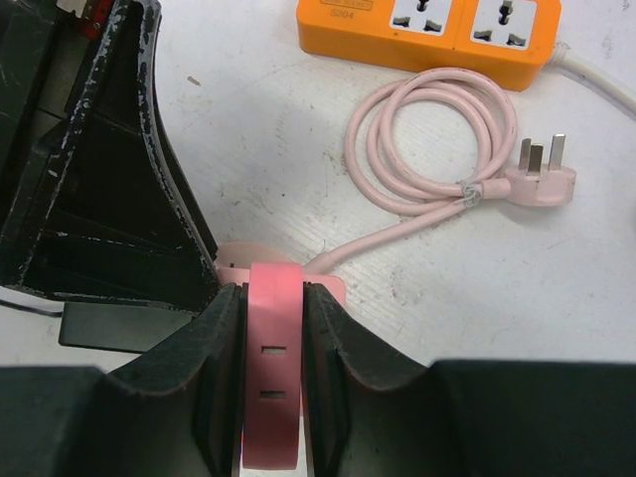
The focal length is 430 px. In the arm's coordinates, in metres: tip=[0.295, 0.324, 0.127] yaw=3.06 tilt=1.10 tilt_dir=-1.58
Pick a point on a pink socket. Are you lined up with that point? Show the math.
Pink socket: at (276, 280)
Spot straight below the gripper: (272, 290)
Gap right in the picture ≈ 0.004 m
Gap up in the picture ≈ 0.000 m
Picture right, in the arm's axes = (cos(yaw), sin(yaw)) = (cos(3.06), sin(3.06)) = (-0.997, 0.082)
Picture up, in the arm's axes = (-sin(yaw), cos(yaw)) = (-0.082, -0.997)
Move = gap right * picture right + gap up * picture up = 0.004 * (-0.997, 0.082) + 0.000 * (-0.082, -0.997) = (-0.004, 0.000) m
Goal = tip + move = (0.295, 0.324) + (-0.004, 0.000) = (0.291, 0.324) m
Distance to move = sqrt((-0.004)^2 + 0.000^2) = 0.004 m
Lined up (within 0.02 m)? 0.004 < 0.02, so yes
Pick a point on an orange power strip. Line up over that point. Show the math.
Orange power strip: at (490, 37)
Spot straight below the gripper: (272, 290)
Gap right in the picture ≈ 0.119 m
Gap up in the picture ≈ 0.162 m
Picture right, in the arm's axes = (cos(yaw), sin(yaw)) = (cos(3.06), sin(3.06)) = (-0.997, 0.082)
Picture up, in the arm's axes = (-sin(yaw), cos(yaw)) = (-0.082, -0.997)
Move = gap right * picture right + gap up * picture up = 0.119 * (-0.997, 0.082) + 0.162 * (-0.082, -0.997) = (-0.132, -0.152) m
Goal = tip + move = (0.295, 0.324) + (-0.132, -0.152) = (0.163, 0.172) m
Distance to move = sqrt((-0.132)^2 + (-0.152)^2) = 0.201 m
Lined up before moving (within 0.02 m)? 0.201 >= 0.02, so no
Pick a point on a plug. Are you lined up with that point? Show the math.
Plug: at (543, 183)
Spot straight below the gripper: (272, 290)
Gap right in the picture ≈ 0.135 m
Gap up in the picture ≈ 0.066 m
Picture right, in the arm's axes = (cos(yaw), sin(yaw)) = (cos(3.06), sin(3.06)) = (-0.997, 0.082)
Picture up, in the arm's axes = (-sin(yaw), cos(yaw)) = (-0.082, -0.997)
Move = gap right * picture right + gap up * picture up = 0.135 * (-0.997, 0.082) + 0.066 * (-0.082, -0.997) = (-0.140, -0.055) m
Goal = tip + move = (0.295, 0.324) + (-0.140, -0.055) = (0.155, 0.269) m
Distance to move = sqrt((-0.140)^2 + (-0.055)^2) = 0.150 m
Lined up (within 0.02 m)? 0.150 >= 0.02, so no
